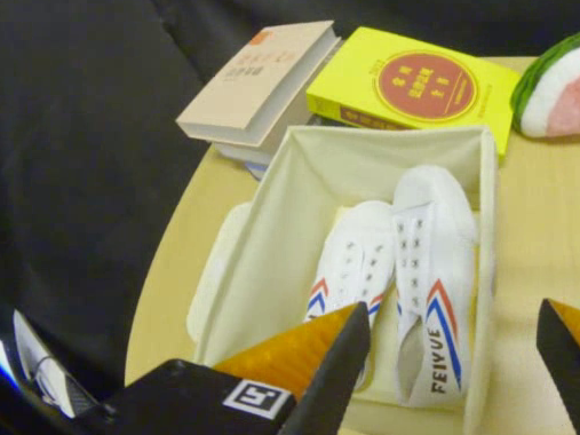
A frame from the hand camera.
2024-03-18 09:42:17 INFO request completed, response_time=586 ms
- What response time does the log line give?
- 586 ms
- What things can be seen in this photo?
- Books, white shoes, a storage box, a watermelon plush, a table and a gripper
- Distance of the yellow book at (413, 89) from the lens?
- 406 mm
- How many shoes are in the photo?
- There are two shoes.
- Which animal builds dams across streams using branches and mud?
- Beavers build dams across streams with branches and mud.
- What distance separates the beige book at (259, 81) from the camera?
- 492 mm
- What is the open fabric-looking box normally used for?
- Storing and organizing things
